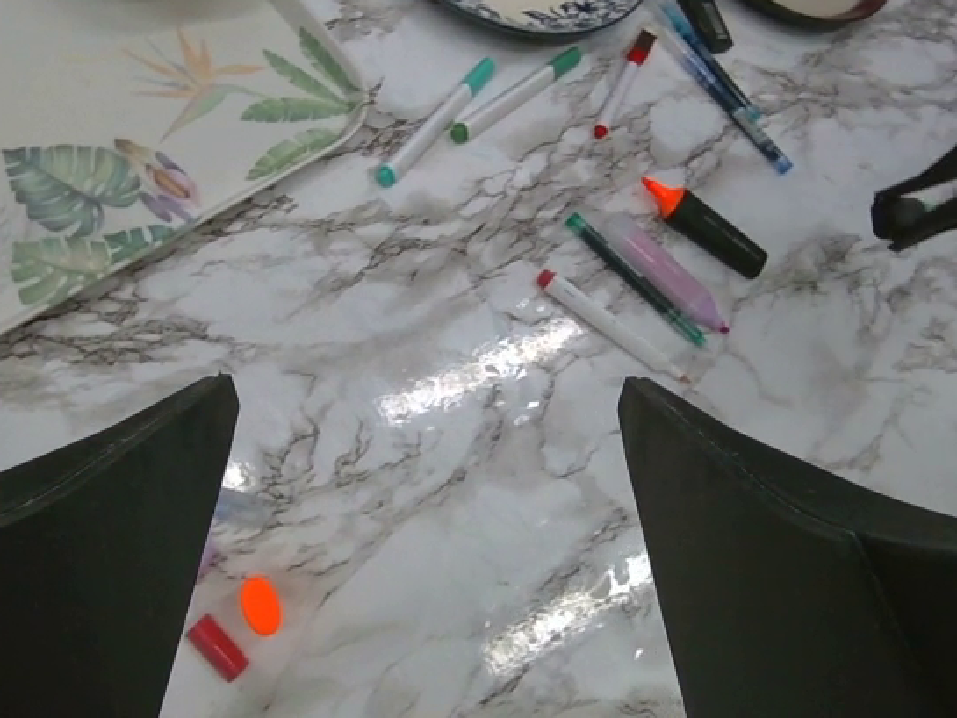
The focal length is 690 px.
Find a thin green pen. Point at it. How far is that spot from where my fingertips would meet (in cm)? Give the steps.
Where the fingertips would meet: pixel (426, 392), depth ≈ 14.9 cm
Thin green pen: pixel (578, 225), depth ≈ 43.7 cm
Forward = object depth - fingertip depth = 43.7 - 14.9 = 28.8 cm
Right of the fingertips ≈ 8.4 cm
Down from the fingertips ≈ -6.9 cm
Straight-line distance = √(forward² + right² + down²) = √(28.8² + 8.4² + (-6.9)²) = 30.8 cm
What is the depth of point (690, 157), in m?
0.49
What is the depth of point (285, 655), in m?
0.32
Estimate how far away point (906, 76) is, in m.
0.58
